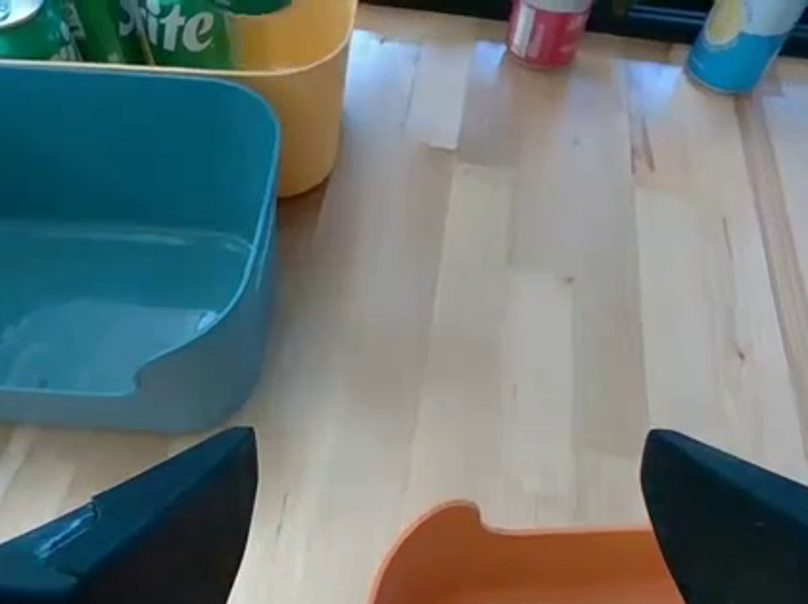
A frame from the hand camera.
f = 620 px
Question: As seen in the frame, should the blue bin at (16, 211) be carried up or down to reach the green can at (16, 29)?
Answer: up

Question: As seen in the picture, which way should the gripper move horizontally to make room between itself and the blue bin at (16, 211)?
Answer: right

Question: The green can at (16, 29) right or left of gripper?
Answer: left

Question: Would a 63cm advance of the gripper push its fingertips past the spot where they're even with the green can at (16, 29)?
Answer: Yes

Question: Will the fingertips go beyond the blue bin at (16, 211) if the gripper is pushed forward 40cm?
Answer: Yes

